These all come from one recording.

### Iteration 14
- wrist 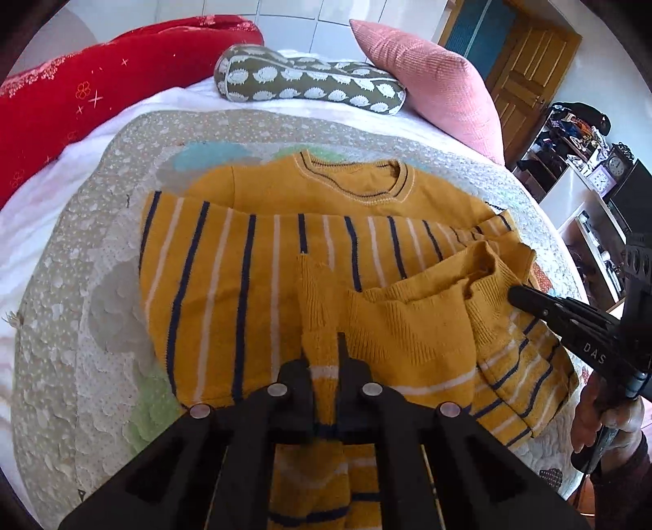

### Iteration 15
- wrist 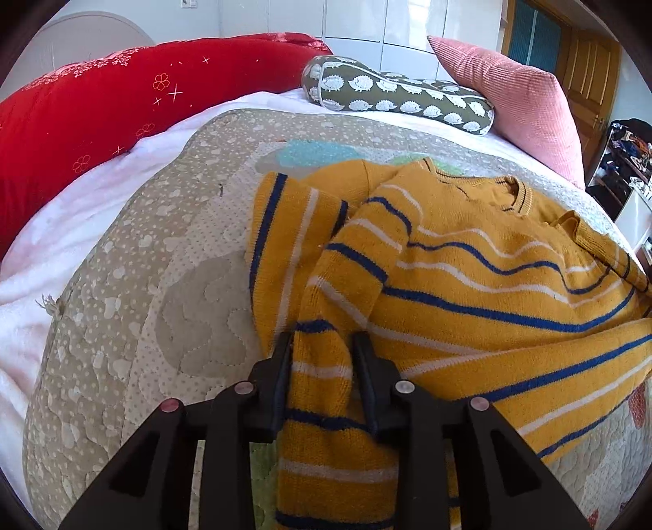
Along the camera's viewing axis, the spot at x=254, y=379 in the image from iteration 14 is 127 mm out.
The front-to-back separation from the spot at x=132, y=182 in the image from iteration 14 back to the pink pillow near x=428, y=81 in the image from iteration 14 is 124 mm.
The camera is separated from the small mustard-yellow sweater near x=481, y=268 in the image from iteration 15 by 122 mm.
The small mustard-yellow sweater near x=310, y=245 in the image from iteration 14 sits 189 mm from the camera.
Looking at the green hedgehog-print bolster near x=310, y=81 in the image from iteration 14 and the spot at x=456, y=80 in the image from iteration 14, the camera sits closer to the spot at x=456, y=80 in the image from iteration 14.
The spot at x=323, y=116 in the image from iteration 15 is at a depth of 311 mm.
